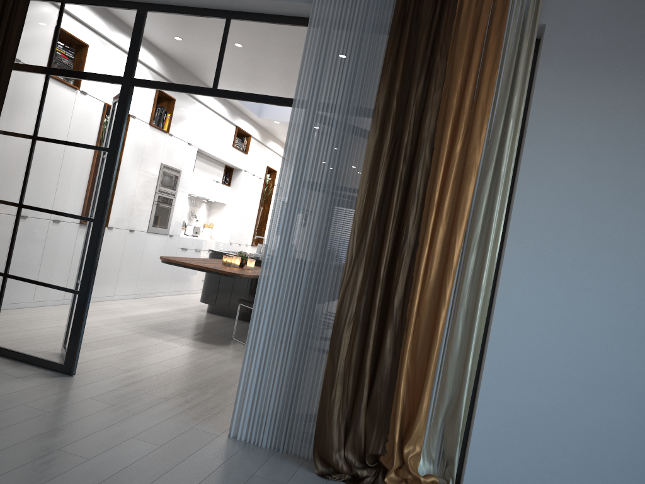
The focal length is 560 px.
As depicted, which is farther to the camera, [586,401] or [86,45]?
[86,45]

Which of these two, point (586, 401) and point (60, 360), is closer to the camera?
point (586, 401)

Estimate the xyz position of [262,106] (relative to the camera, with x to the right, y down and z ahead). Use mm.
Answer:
(-1107, -2252, 10381)

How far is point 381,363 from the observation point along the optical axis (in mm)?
3094

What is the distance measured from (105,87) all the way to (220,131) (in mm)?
5584

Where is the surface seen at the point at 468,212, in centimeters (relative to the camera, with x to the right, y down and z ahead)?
(81, -8, 308)

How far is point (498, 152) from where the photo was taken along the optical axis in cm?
311

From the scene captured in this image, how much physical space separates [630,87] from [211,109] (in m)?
7.12

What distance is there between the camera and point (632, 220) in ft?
9.81

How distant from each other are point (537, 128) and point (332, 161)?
1176 millimetres

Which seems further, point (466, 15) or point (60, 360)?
point (60, 360)

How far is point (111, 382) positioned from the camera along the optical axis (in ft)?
13.0

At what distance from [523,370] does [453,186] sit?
3.53 feet

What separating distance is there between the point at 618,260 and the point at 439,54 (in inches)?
58.8

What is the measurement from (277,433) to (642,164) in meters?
2.54

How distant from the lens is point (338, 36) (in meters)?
3.39

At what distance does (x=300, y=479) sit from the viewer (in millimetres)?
2935

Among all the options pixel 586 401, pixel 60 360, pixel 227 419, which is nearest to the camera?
pixel 586 401

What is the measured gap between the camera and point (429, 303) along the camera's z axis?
3102mm

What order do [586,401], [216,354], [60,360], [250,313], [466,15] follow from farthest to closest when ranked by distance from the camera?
[250,313] → [216,354] → [60,360] → [466,15] → [586,401]

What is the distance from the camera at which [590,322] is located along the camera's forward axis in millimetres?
2997

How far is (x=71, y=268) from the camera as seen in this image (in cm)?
399

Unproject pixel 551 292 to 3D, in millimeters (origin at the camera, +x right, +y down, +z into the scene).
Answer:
(1252, 354, 3052)
